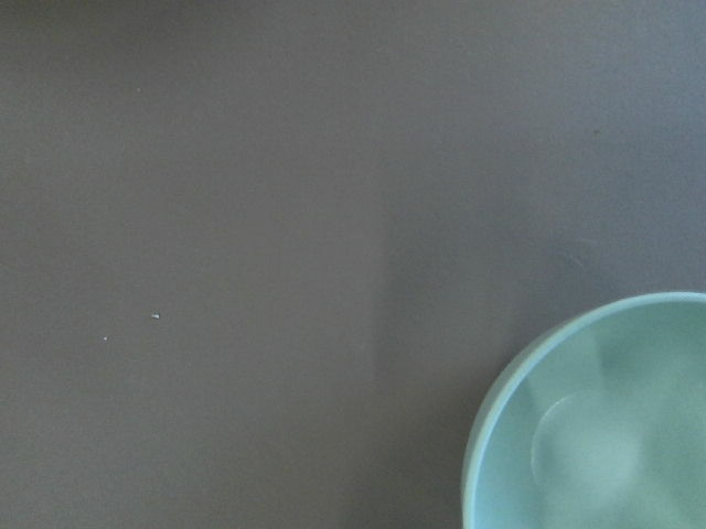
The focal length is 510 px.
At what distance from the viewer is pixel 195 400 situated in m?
0.208

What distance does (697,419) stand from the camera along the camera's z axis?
202mm

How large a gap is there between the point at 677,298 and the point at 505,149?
0.088 meters

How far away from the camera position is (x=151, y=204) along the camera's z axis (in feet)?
0.687

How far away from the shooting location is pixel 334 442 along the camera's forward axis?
0.209 metres

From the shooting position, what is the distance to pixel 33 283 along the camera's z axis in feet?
0.682

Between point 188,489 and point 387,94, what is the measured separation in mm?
181

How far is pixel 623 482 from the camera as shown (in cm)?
20.6

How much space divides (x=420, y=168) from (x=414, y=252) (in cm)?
3.5

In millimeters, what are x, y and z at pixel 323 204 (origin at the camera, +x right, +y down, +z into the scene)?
(-12, -26, 211)

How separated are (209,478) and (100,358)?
6.6cm

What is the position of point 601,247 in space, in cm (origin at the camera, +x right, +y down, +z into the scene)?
(10.3, -0.8, 21.3)

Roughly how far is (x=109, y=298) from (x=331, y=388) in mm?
97

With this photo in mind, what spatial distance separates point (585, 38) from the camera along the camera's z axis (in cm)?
21.5

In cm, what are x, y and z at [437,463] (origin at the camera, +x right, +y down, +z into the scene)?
(3.4, 8.0, 21.0)

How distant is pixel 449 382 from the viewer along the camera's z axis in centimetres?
21.0

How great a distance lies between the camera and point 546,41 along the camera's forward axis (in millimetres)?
214
